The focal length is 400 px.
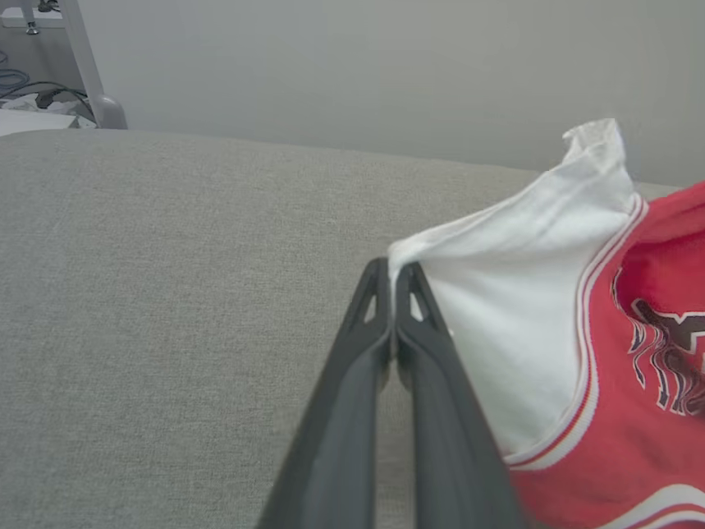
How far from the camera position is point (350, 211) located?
38.5cm

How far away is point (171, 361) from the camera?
27.4 centimetres

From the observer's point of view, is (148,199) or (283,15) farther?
(283,15)

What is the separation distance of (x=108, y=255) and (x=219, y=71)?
418mm

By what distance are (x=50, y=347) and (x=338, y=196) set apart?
25.5 cm

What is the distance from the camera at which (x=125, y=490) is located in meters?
0.229

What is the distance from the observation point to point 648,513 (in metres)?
0.197

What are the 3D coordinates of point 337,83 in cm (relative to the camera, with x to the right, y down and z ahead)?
(-2.3, -28.9, 62.4)

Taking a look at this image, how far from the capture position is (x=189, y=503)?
0.230 meters

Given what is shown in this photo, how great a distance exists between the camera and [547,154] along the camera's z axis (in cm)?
70.3

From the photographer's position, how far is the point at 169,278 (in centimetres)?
31.2

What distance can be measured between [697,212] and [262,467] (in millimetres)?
326

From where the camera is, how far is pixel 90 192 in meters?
0.364

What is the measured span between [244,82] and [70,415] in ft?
1.767

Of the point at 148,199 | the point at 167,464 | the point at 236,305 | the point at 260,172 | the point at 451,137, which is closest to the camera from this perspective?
the point at 167,464

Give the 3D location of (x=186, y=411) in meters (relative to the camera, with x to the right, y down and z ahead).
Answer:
(-0.101, 0.090, 0.256)

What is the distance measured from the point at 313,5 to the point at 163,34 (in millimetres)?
228

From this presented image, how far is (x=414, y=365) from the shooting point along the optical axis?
7.6 cm

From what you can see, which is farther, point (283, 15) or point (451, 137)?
point (451, 137)

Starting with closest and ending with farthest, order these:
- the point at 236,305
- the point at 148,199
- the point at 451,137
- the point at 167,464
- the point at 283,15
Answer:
the point at 167,464
the point at 236,305
the point at 148,199
the point at 283,15
the point at 451,137

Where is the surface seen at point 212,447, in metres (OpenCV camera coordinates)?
(-0.083, 0.108, 0.247)

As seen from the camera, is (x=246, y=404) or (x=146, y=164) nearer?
(x=246, y=404)

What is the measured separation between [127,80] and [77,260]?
46.2cm
